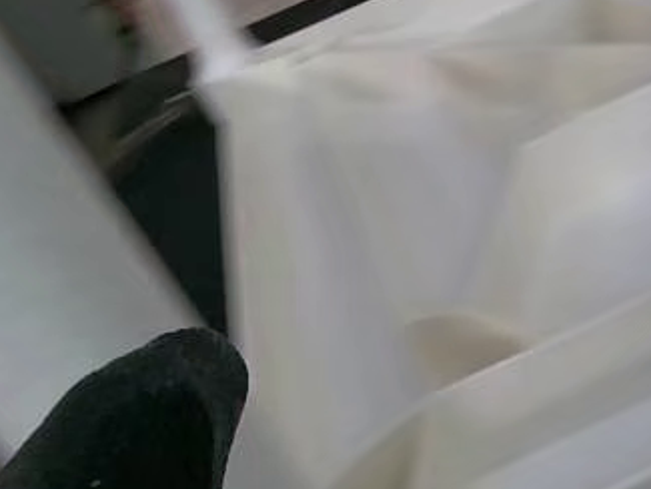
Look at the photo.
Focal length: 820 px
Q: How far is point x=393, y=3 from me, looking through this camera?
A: approximately 50.9 cm
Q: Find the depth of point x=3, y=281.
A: approximately 12.2 cm
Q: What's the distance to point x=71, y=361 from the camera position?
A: approximately 12.8 cm
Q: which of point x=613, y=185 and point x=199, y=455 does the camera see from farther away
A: point x=613, y=185
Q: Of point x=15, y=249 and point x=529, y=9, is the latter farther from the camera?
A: yes
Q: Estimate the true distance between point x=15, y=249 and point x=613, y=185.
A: approximately 22.9 cm
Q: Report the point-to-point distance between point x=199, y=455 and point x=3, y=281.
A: approximately 4.9 cm
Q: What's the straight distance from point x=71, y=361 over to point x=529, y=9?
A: approximately 41.1 cm
